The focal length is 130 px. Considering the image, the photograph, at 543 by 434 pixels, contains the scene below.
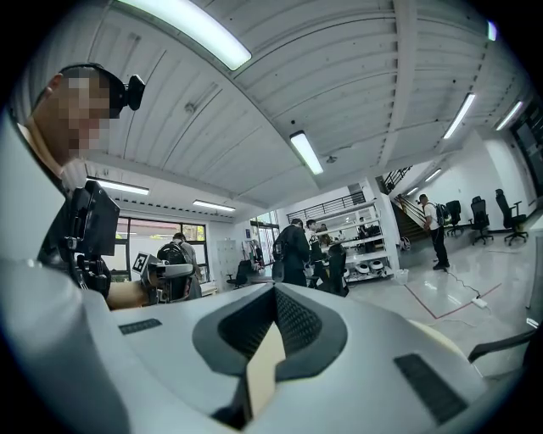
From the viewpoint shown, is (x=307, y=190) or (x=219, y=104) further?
(x=307, y=190)

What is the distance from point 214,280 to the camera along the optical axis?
3.949 m

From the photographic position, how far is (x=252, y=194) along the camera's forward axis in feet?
11.850

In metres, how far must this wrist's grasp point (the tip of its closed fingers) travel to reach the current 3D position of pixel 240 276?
4.300

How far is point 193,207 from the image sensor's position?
3.666 m

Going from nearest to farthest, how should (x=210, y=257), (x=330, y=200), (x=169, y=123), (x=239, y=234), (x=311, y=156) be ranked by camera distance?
(x=169, y=123) → (x=311, y=156) → (x=210, y=257) → (x=239, y=234) → (x=330, y=200)

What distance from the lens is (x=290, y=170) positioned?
2.770 metres

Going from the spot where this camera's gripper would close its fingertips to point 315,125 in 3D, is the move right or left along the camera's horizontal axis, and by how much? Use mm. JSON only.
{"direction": "right", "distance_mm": 633}

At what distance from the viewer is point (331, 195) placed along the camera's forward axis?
317.63 inches

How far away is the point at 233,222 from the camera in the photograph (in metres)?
5.263

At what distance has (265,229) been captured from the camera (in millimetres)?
5917

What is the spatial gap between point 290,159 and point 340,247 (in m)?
1.829

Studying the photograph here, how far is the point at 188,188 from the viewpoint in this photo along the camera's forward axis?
7.812ft

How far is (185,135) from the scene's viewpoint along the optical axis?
1370mm

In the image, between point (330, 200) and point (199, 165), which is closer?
point (199, 165)

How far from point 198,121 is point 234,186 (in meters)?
1.800

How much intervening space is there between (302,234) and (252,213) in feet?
10.975

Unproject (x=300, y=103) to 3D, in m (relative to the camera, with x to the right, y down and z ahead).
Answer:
(0.342, -1.461, 1.276)

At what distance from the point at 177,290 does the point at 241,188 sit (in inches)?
122.28

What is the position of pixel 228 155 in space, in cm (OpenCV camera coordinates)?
(-76.9, -109.1, 199.0)

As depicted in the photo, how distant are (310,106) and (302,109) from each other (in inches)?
4.35

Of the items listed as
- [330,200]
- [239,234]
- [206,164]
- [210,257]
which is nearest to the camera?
[206,164]

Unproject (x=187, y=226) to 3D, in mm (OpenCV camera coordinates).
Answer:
(-3046, 263, 4007)

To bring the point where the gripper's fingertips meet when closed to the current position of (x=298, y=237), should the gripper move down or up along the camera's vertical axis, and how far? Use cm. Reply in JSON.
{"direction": "down", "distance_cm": 18.8}

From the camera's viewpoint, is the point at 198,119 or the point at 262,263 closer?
the point at 198,119

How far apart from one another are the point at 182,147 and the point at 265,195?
2544mm

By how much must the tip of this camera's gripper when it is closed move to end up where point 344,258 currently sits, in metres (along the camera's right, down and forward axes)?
(1.063, 0.531, 1.636)
